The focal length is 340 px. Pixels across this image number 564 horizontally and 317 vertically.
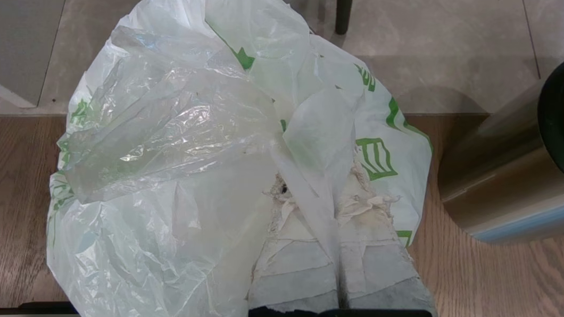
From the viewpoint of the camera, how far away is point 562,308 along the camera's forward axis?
61.5 centimetres

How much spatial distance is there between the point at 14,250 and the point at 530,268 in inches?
40.18

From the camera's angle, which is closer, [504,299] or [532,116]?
[532,116]

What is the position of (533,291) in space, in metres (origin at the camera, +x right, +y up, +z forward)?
(0.476, -0.251, 0.622)

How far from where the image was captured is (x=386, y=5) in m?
0.831

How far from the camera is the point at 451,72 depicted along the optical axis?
0.761 metres

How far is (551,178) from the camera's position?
0.410 metres

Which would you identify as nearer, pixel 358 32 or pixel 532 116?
pixel 532 116

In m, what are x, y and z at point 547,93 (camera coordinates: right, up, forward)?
(0.327, 0.081, 0.412)

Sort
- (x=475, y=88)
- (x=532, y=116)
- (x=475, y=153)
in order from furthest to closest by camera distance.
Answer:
(x=475, y=88) > (x=475, y=153) > (x=532, y=116)

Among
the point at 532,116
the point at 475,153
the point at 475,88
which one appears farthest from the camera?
the point at 475,88

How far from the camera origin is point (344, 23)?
30.12 inches

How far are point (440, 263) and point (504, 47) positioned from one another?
0.520 meters

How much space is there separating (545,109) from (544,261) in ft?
1.282

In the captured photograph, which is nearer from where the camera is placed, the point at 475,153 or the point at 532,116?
the point at 532,116

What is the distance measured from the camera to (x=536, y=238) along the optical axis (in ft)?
1.801

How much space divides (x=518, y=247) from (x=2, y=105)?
1.157m

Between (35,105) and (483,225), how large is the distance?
3.185 ft

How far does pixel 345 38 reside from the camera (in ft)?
2.629

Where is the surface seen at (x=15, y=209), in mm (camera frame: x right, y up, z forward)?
(-558, -107, 725)

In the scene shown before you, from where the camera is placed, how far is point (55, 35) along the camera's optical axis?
0.855 m

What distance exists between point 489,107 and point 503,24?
22.9 cm

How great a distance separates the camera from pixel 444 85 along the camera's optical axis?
75.1 centimetres
